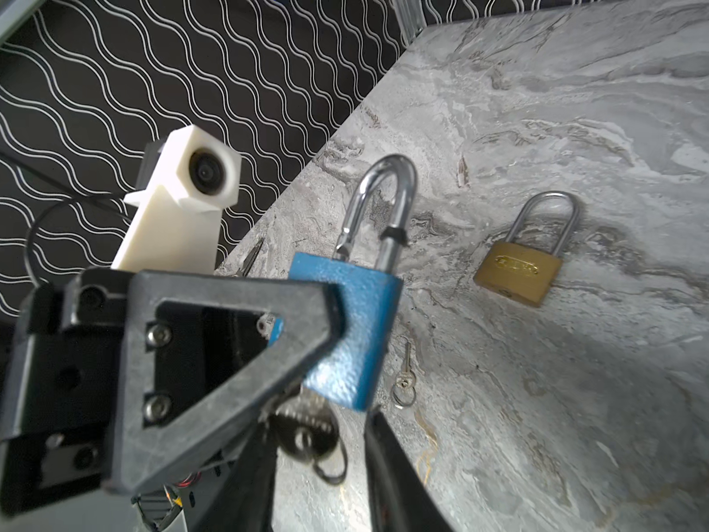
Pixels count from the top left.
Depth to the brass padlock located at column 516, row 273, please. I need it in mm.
287 mm
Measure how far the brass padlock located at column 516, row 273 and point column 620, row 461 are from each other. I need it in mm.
135 mm
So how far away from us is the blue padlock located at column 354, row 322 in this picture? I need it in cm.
7.9 cm
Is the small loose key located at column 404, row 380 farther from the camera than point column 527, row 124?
No
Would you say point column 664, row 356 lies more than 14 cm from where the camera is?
Yes
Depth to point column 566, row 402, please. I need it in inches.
9.5 in
